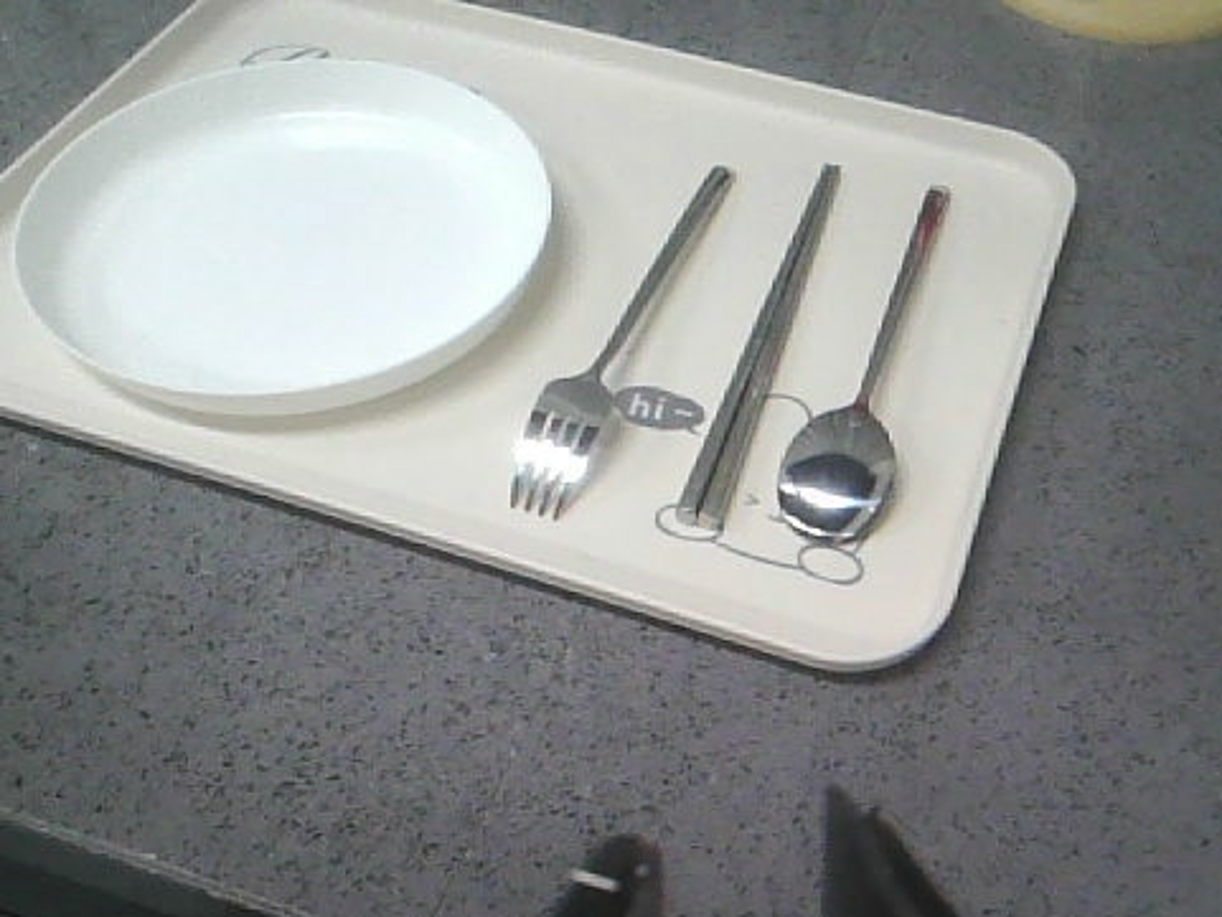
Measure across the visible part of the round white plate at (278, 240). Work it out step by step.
True span ≈ 18.1 cm
Edges: (16, 237), (544, 237)
Span in pixels = 544 − 16 = 528 px
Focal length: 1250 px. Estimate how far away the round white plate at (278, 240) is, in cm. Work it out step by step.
Depth = focal length × true span ÷ span in pixels = 1250 × 18.1 ÷ 528 = 42.9 cm
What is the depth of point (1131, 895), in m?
0.327
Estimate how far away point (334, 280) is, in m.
0.446
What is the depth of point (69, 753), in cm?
34.3
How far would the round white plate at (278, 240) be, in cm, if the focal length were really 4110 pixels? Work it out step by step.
Depth = focal length × true span ÷ span in pixels = 4110 × 18.1 ÷ 528 = 140.9 cm
